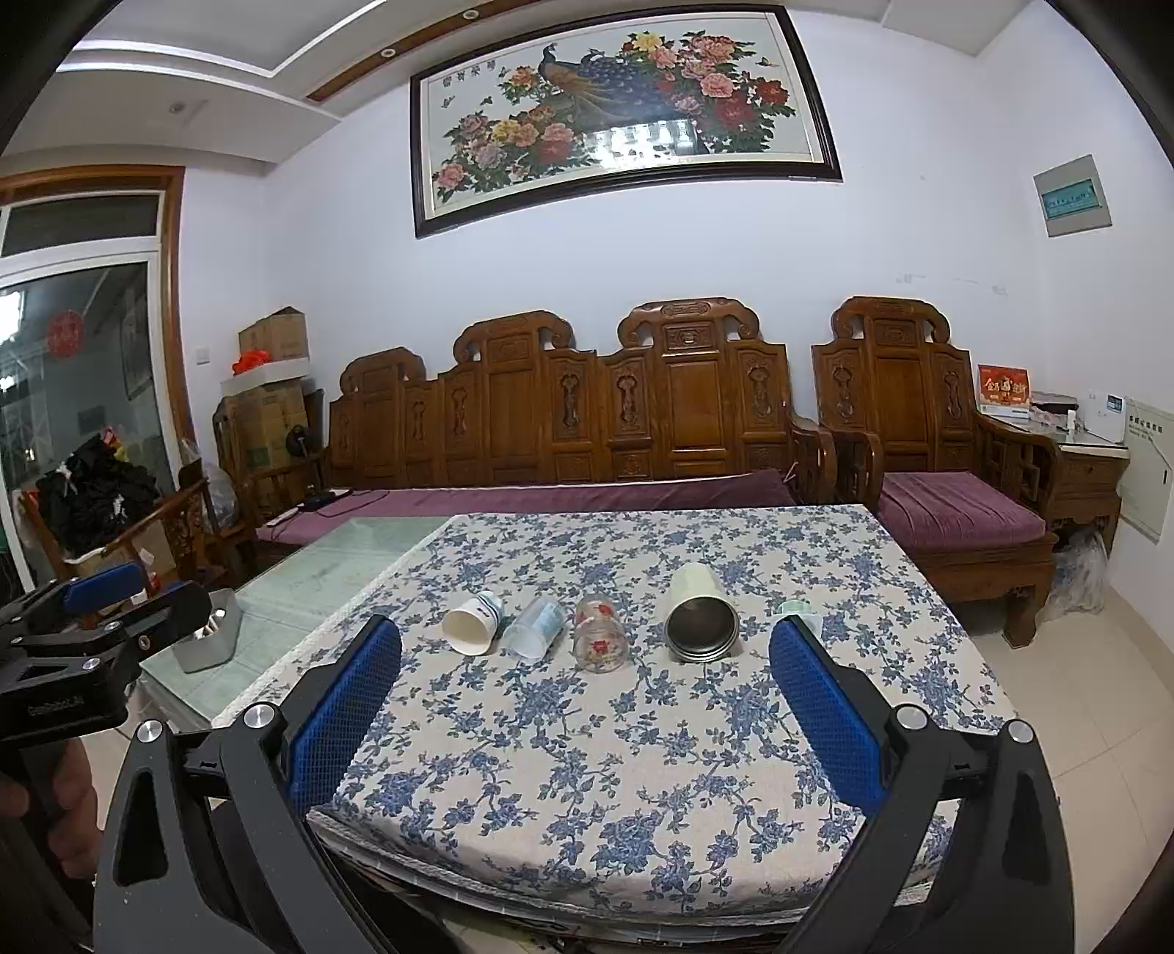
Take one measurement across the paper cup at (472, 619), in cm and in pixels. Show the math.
True span ≈ 6.5 cm
Edge pixels: (462, 603), (489, 645)
Span in pixels = √((489 − 462)² + (645 − 603)²) = 50 px
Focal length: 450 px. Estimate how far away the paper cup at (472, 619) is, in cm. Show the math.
Depth = focal length × true span / span in pixels = 450 × 6.5 / 50 = 58.5 cm
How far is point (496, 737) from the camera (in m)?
0.42
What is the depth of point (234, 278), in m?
1.81
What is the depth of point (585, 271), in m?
1.60
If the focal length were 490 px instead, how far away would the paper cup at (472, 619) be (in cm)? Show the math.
Depth = focal length × true span / span in pixels = 490 × 6.5 / 50 = 63.7 cm
